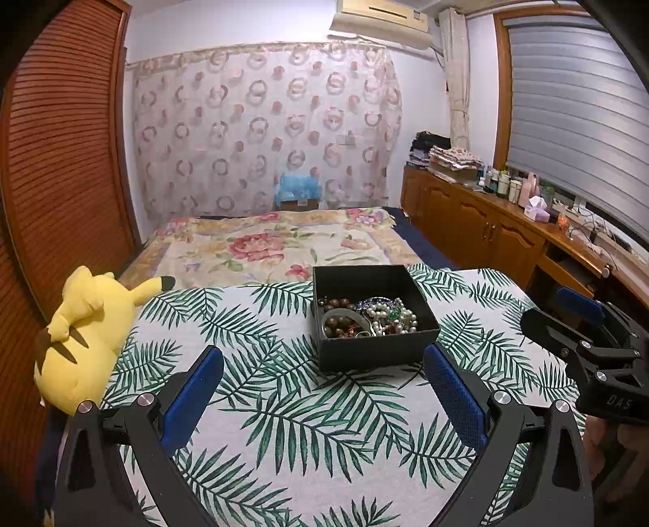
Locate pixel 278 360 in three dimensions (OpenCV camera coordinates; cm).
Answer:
(-5.1, 9.7, 27.0)

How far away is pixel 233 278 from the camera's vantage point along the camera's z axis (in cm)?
88.8

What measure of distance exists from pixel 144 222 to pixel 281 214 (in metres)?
1.477

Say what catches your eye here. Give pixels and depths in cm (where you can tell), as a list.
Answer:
- open black box (372,349): 24.1 cm
- jewelry (366,319): 30.6 cm
- yellow plush toy (86,332)
- worktop (283,405): 22.4 cm

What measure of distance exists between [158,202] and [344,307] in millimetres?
2191

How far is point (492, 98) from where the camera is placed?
1252mm

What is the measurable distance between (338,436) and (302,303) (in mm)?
198

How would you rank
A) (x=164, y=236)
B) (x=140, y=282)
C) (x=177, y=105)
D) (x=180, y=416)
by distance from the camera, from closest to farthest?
(x=180, y=416) → (x=140, y=282) → (x=164, y=236) → (x=177, y=105)

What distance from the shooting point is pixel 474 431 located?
5.8 centimetres

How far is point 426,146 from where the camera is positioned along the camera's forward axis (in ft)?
5.855

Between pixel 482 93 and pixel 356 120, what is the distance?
115.1 centimetres

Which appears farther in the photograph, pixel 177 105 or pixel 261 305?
pixel 177 105

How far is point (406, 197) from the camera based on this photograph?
2169 mm

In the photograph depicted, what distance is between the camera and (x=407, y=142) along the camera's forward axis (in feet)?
6.476

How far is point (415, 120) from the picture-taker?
72.58 inches

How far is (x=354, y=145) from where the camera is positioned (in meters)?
1.903

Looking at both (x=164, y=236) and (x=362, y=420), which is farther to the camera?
(x=164, y=236)

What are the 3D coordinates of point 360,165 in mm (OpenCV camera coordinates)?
(315, -959, 2002)
